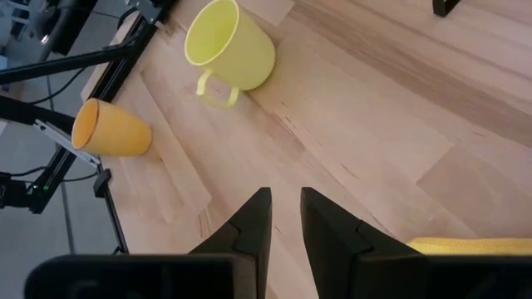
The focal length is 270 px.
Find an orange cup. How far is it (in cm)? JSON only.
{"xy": [112, 129], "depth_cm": 42.8}
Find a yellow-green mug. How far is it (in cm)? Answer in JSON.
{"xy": [229, 46], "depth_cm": 29.5}
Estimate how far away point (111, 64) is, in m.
0.618
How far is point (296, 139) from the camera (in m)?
0.320
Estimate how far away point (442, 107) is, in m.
0.242
